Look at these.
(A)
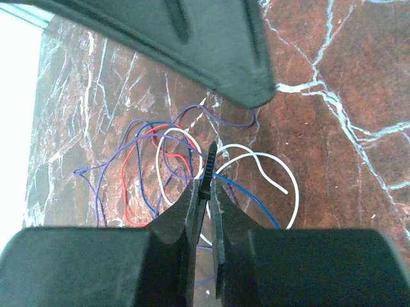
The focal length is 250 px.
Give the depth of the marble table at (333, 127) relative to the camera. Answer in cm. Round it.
16

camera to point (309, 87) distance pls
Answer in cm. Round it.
17

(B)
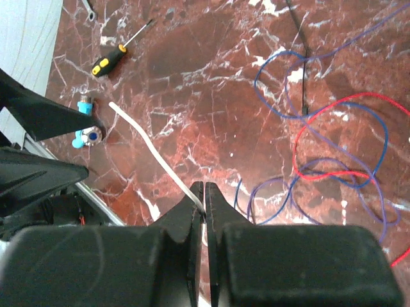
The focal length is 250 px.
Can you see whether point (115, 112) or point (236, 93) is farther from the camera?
point (115, 112)

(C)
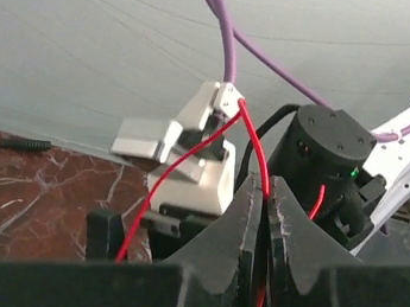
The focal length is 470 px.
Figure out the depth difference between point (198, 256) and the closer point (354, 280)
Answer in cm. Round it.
5

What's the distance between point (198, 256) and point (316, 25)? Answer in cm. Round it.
68

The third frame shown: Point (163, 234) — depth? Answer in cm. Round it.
30

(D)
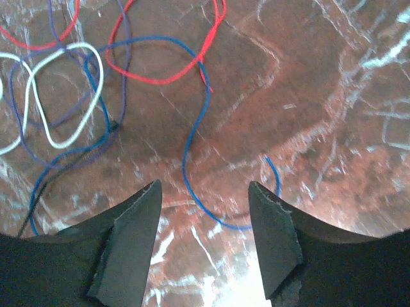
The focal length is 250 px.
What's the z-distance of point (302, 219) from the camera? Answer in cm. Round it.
9

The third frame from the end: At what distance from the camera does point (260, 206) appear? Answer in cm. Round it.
31

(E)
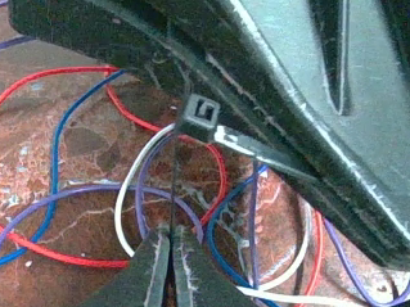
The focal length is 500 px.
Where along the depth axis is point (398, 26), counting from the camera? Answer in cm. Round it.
13

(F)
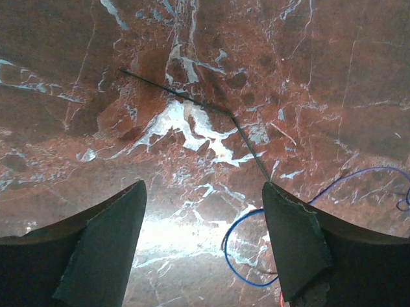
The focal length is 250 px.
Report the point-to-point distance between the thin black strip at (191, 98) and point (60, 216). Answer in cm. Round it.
12

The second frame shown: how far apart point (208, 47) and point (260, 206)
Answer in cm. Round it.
23

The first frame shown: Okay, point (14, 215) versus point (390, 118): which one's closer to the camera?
point (390, 118)

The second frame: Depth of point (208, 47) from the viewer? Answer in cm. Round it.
35

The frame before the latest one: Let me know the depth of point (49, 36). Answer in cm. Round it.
13

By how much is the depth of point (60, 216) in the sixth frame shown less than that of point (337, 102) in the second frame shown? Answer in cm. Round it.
8

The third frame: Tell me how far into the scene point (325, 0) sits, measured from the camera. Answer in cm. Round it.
67

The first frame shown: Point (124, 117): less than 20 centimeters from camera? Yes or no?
no

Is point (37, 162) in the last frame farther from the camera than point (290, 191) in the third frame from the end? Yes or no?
no

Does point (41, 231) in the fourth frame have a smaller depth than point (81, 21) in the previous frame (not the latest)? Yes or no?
no

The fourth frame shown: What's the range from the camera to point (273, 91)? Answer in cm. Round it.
19

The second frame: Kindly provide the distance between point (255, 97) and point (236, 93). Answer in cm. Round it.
3

